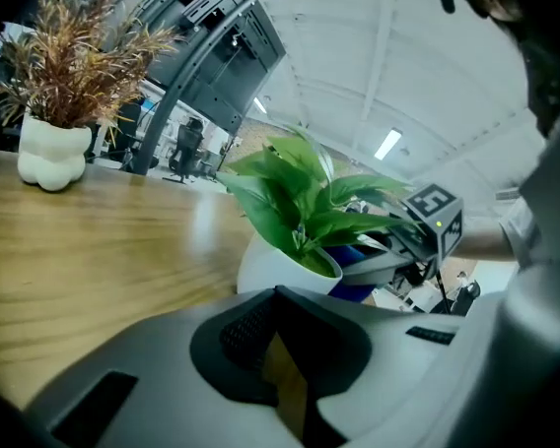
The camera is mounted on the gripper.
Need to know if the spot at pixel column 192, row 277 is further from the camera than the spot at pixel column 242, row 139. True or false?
False
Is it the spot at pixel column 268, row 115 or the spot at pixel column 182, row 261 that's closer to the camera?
The spot at pixel column 182, row 261
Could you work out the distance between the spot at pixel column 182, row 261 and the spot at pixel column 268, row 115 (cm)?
454.2 centimeters
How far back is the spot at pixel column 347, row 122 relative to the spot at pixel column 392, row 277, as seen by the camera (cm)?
249.4 centimeters
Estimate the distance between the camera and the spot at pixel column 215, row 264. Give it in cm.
18.3 centimeters
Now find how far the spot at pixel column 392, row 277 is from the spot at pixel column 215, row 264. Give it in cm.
22.1 centimeters
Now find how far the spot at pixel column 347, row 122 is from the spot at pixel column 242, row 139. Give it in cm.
282.3 centimeters
